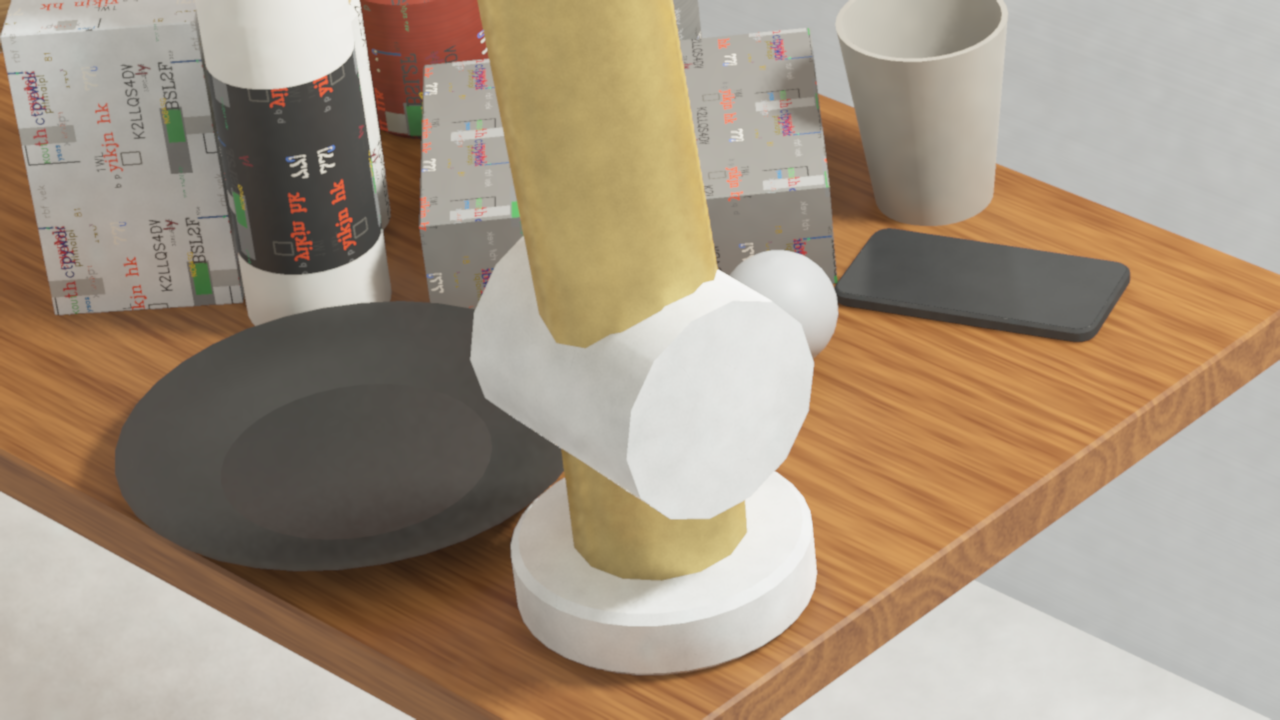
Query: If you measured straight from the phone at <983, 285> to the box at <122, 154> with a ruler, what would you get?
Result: Approx. 0.45 meters
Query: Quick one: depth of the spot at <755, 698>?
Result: Approx. 2.11 meters
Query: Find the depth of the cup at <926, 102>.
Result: Approx. 2.37 meters
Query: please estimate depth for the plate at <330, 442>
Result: Approx. 2.30 meters
